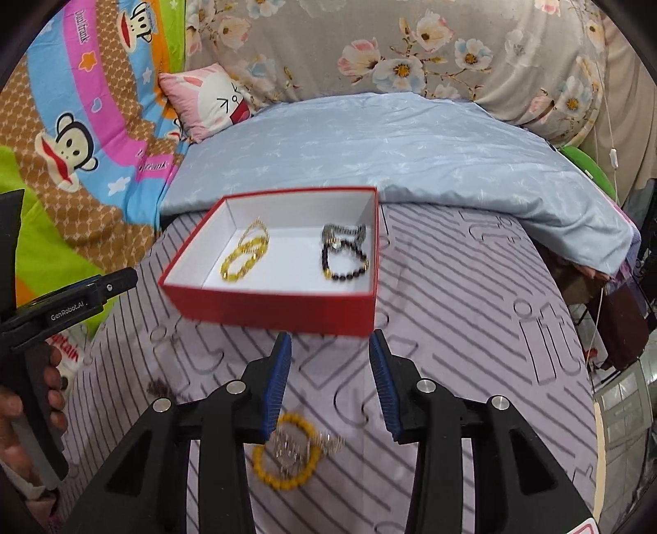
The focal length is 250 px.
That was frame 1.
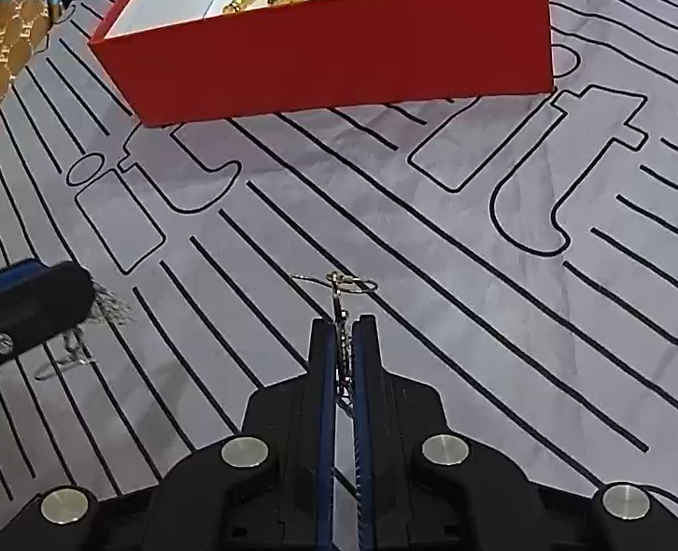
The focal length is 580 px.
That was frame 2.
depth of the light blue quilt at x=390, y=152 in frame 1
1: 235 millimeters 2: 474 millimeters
2
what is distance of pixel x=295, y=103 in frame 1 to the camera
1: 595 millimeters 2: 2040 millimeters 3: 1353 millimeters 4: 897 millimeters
4
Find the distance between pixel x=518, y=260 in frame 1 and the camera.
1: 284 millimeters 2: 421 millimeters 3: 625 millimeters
1
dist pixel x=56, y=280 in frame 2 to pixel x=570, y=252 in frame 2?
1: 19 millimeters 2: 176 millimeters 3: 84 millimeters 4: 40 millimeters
2
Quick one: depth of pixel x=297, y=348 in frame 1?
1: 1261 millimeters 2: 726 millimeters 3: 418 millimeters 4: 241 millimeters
4
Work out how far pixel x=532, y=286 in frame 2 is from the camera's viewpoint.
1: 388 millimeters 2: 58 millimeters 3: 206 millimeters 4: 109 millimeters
3
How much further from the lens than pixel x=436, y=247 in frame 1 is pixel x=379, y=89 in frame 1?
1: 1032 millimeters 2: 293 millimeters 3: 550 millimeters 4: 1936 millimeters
3
